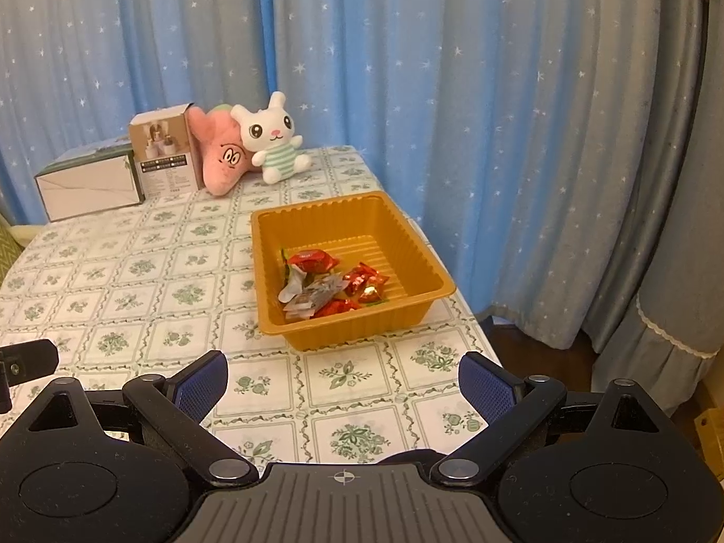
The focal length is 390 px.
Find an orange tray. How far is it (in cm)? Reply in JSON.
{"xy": [363, 227], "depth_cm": 64.0}
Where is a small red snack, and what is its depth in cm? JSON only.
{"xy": [308, 260], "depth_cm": 52.2}
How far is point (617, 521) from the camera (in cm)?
3.7
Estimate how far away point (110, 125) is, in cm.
103.5
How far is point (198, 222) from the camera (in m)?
0.718
